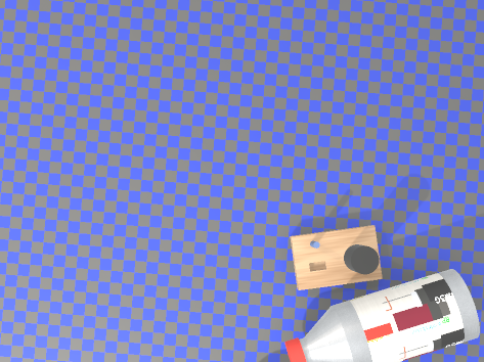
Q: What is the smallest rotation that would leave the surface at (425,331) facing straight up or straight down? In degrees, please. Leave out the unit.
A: 14
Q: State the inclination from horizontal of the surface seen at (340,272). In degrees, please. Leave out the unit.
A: 0
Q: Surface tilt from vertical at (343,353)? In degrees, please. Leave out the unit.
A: 57
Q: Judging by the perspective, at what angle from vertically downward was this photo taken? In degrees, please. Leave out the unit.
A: 4
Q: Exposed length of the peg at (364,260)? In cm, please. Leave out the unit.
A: 3.7
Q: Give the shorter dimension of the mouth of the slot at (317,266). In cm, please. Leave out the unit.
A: 0.8
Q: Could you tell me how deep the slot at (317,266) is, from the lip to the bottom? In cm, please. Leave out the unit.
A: 0.5
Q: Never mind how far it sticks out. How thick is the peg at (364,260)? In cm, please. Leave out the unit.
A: 2.7
